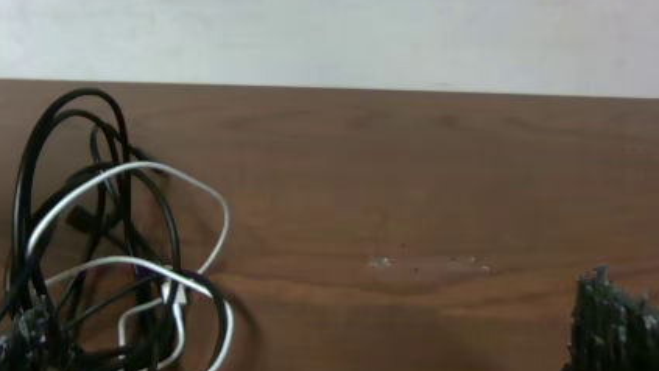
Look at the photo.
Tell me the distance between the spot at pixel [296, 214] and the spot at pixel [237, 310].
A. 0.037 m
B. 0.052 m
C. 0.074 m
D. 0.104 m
D. 0.104 m
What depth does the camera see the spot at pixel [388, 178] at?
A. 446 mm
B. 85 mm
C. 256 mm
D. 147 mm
A. 446 mm
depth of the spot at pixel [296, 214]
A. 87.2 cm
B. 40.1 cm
B. 40.1 cm
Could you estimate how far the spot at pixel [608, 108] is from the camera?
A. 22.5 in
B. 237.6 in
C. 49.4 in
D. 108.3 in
A. 22.5 in
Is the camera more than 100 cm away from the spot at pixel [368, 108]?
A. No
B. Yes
A. No
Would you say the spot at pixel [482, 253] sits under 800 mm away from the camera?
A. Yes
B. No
A. Yes
